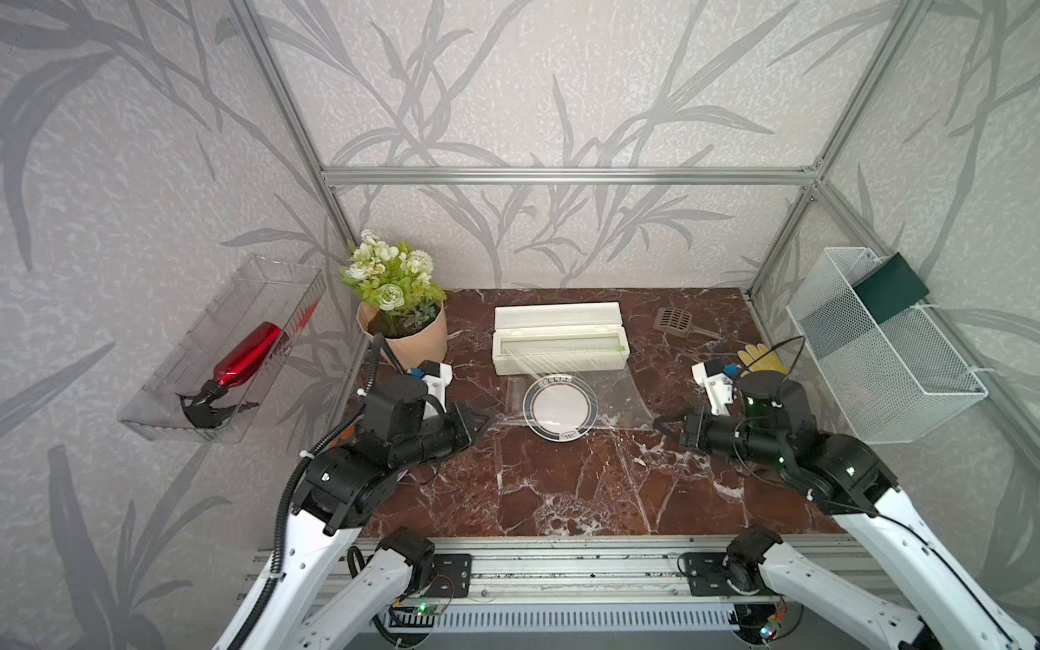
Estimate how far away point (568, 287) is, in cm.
125.4
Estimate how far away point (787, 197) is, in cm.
103.2
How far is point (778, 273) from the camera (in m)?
1.166
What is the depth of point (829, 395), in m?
0.779
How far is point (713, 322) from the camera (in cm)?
116.0
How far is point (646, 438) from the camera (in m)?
0.932
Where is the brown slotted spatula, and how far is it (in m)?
(667, 319), 1.147 m
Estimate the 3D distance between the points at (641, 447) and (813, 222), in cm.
71.6
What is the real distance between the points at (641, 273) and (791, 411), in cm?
81.6
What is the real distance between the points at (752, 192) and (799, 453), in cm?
77.6
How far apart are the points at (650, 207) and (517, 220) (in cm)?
35.9
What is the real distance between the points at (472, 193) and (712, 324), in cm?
76.5
